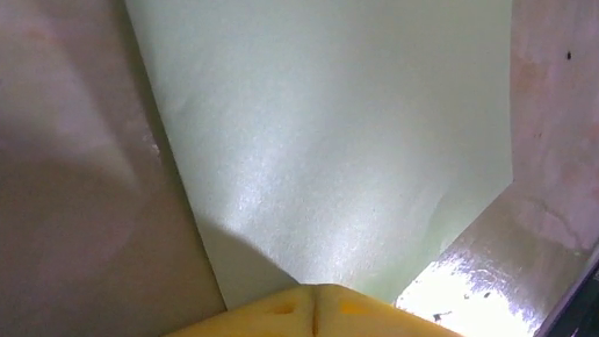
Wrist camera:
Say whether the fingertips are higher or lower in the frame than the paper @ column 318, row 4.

The fingertips are lower in the frame.

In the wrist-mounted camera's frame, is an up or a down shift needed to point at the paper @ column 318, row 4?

Shift up, then it points at the paper.

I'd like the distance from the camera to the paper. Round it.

Its depth is about 3 inches.

